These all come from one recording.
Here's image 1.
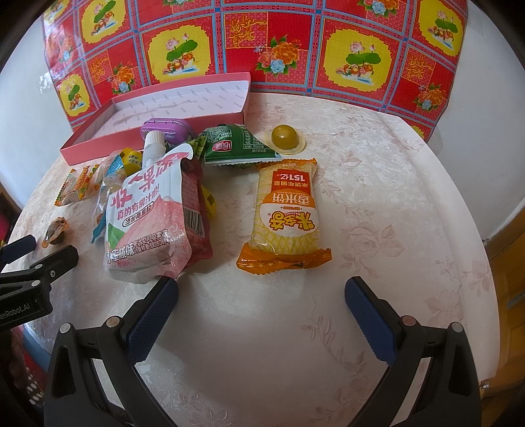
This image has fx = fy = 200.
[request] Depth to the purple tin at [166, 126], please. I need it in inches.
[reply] 5.3 inches.
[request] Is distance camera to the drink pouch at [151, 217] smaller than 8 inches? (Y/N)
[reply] Y.
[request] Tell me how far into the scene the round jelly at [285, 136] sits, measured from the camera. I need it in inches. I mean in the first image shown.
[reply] 7.0 inches.
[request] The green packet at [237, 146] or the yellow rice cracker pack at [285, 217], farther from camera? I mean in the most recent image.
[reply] The green packet.
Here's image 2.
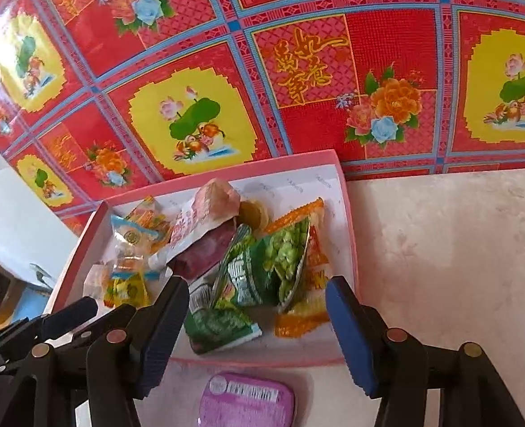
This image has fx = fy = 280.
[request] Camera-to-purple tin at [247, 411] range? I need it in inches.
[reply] 5.1 inches.
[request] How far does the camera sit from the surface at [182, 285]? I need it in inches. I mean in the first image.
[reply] 4.3 inches.
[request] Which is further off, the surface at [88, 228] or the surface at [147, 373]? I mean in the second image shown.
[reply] The surface at [88, 228].
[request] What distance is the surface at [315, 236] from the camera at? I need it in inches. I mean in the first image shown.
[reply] 4.3 inches.
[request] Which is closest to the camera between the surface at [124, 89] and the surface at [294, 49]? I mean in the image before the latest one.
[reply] The surface at [294, 49].
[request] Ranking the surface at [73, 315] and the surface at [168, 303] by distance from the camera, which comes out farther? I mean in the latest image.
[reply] The surface at [73, 315].
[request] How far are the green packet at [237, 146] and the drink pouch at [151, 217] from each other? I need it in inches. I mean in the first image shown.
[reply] 3.2 inches.
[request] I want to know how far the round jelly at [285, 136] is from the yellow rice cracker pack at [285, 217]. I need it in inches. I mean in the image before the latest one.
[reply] 3.9 inches.
